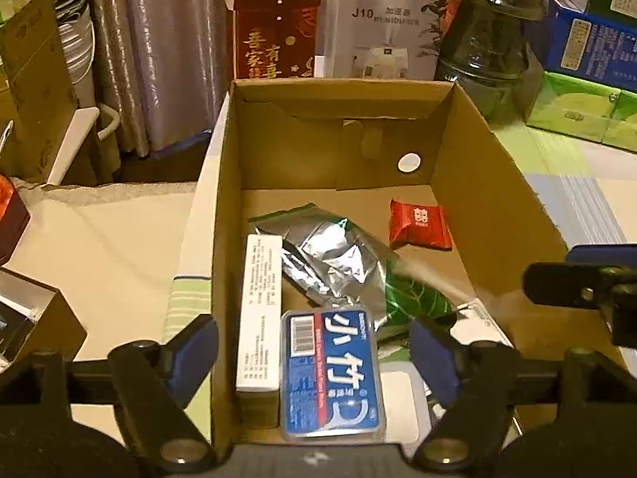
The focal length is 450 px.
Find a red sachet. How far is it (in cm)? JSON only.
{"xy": [418, 225], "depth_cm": 40.6}
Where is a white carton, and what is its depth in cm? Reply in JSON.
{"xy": [261, 313], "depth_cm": 27.5}
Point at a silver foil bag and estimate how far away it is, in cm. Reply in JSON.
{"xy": [330, 253], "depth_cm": 35.8}
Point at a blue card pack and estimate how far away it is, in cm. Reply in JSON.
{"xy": [331, 375], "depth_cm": 23.2}
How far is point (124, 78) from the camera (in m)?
1.458
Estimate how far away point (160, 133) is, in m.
1.642
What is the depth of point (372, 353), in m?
0.241
